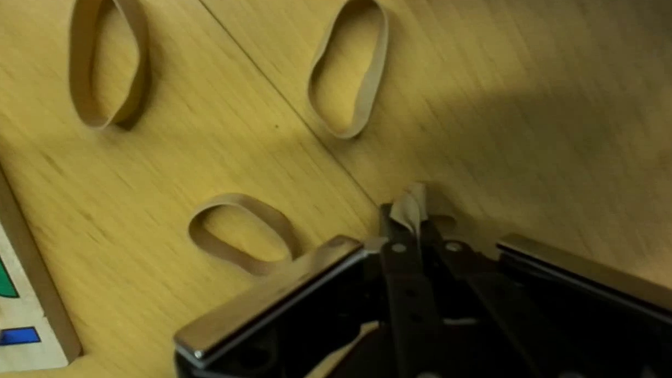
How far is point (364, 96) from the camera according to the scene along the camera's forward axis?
161mm

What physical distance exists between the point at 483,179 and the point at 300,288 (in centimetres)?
10.8

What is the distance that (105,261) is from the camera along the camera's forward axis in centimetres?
19.4

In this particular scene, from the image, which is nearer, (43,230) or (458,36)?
(458,36)

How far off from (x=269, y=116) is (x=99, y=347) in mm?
159

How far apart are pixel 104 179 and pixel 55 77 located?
4.5cm

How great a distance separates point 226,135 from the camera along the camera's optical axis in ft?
0.555

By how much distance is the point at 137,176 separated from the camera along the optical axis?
17.6 cm

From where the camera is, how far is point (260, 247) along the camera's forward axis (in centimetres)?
19.1

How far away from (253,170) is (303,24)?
6.4 centimetres

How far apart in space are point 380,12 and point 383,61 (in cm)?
1.7

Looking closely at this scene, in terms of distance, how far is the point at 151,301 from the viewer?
204 millimetres

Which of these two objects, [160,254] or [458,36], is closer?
[458,36]

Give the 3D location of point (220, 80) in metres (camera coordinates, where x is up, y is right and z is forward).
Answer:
(0.043, -0.046, 0.160)

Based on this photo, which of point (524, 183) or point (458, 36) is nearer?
point (458, 36)

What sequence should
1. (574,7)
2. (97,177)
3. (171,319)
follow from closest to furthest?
(574,7)
(97,177)
(171,319)

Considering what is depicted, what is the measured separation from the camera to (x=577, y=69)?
159mm

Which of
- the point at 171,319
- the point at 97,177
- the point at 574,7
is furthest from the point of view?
the point at 171,319

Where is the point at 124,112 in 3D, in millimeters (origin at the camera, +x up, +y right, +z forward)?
(31, -85, 162)

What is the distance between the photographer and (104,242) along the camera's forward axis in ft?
0.621

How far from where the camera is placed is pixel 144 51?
154 millimetres

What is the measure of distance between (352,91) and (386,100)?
0.56 inches

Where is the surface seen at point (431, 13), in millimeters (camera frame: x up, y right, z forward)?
(66, 36, 151)
